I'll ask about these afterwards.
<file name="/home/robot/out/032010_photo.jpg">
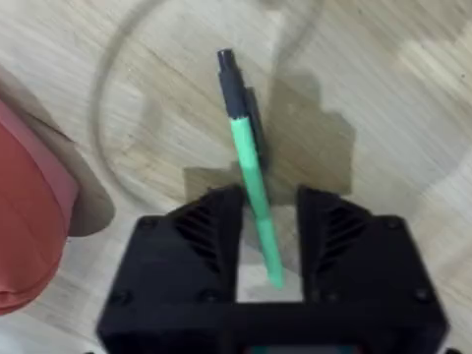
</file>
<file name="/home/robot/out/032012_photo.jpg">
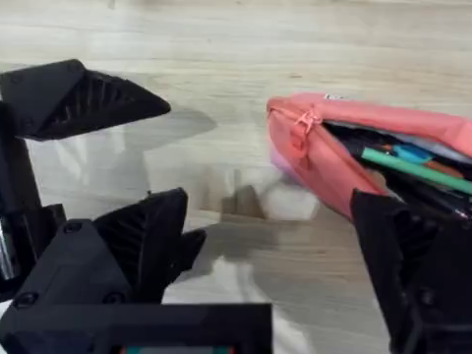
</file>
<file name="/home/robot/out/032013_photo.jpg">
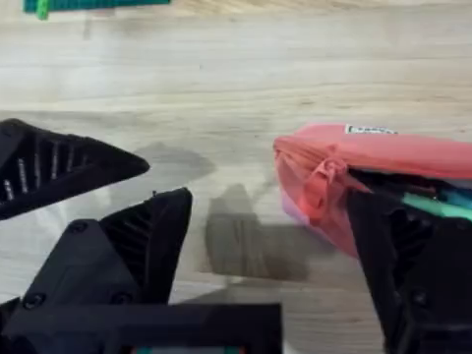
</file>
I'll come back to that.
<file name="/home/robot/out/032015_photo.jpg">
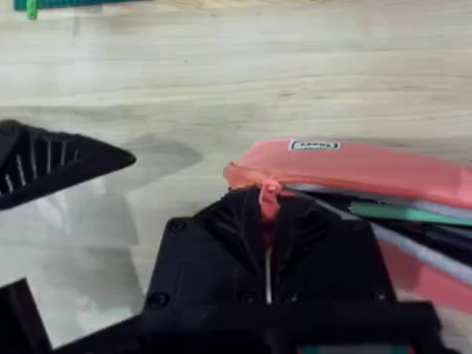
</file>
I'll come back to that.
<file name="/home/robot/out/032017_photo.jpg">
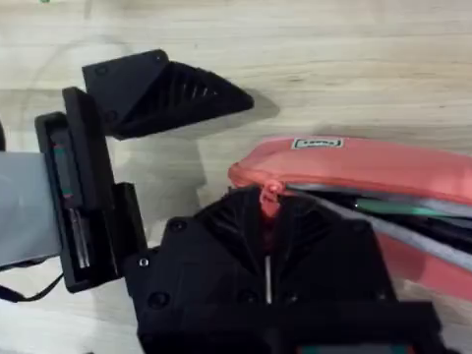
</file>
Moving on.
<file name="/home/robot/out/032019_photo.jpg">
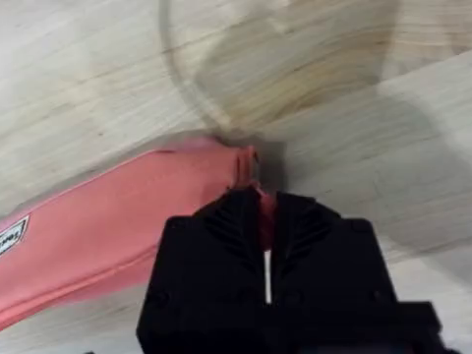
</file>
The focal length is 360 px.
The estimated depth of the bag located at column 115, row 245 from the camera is 224 mm.
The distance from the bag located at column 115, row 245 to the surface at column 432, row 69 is 216 mm.
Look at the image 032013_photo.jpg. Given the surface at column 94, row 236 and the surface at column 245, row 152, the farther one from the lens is the surface at column 245, row 152.
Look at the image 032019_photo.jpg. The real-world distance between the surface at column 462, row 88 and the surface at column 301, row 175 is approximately 112 mm.
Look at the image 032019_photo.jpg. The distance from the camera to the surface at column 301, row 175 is 245 mm.
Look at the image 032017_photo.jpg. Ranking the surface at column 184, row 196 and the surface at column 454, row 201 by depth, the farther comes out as the surface at column 184, row 196.
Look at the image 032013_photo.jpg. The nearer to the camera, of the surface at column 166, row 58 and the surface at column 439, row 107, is the surface at column 439, row 107.
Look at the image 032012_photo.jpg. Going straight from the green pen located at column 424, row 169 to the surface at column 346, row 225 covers 88 mm.
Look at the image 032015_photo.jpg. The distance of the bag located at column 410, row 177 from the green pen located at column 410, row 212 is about 20 mm.
